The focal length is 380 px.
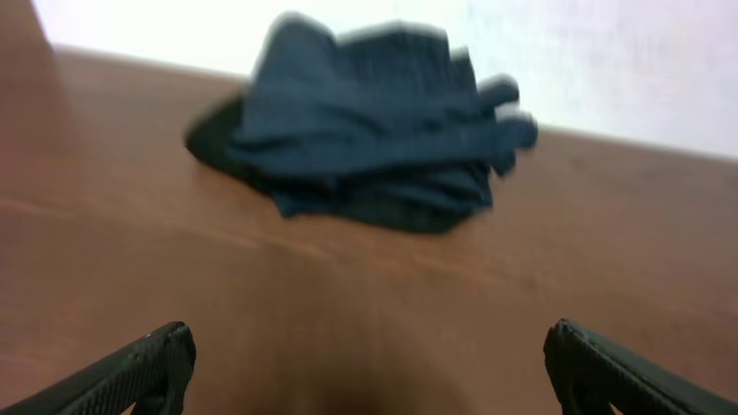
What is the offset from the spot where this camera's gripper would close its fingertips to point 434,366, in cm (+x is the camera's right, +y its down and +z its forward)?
(4.3, 7.4, 16.0)

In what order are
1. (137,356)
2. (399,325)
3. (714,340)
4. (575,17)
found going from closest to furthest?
(137,356) < (399,325) < (714,340) < (575,17)

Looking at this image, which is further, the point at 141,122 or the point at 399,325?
the point at 141,122

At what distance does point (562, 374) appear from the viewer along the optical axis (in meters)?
0.089

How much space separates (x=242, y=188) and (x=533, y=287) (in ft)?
0.945

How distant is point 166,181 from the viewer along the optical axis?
36.7cm

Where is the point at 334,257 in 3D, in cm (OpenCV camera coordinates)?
(-3.2, 4.2, 32.0)

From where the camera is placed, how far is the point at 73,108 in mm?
448

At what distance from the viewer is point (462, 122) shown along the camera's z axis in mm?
320

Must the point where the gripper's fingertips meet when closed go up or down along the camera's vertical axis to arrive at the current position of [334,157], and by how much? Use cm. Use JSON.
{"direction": "up", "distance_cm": 7.2}

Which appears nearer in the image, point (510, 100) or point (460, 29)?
point (510, 100)

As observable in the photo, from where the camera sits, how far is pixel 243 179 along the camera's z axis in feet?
1.231

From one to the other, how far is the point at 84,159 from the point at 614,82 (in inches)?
27.08

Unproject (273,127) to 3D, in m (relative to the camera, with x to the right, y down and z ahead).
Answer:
(-0.075, -0.062, 0.287)

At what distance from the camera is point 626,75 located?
0.544 metres

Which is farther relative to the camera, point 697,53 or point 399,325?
point 697,53

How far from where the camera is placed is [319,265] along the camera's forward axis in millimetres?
311

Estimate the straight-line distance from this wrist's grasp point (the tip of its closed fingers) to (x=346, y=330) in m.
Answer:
0.181

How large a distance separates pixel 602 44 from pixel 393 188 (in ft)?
1.380

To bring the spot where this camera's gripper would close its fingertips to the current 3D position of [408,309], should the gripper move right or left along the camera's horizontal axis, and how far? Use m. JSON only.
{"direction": "right", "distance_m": 0.029}

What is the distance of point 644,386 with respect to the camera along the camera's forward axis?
63mm

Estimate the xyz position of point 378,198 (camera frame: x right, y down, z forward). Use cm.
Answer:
(0.6, -0.8, 34.1)

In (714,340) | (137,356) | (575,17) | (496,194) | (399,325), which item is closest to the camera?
(137,356)

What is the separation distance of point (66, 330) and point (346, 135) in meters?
0.229

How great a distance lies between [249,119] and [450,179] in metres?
0.173

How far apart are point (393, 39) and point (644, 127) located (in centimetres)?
44.0

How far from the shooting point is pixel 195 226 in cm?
32.5
